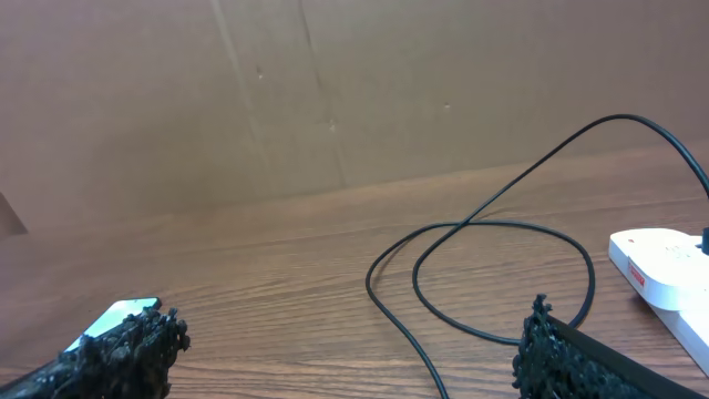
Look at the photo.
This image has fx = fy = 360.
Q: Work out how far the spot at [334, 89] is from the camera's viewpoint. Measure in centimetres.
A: Close to 59.3 centimetres.
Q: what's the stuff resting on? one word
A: Table
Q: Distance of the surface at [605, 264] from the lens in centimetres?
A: About 34.5 centimetres from the camera.
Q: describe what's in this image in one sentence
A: Two dark, rough-textured gripper fingers reach in over a brown wood-grain surface with a looped black cable running to a white object on the right and a pale, flat object partly hidden at the left.
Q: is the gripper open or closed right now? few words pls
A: Open, fingers wide apart
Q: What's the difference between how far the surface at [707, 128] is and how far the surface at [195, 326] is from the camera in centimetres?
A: Roughly 11.4 centimetres farther from the camera.
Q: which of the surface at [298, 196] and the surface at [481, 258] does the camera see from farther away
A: Looks like the surface at [298, 196].
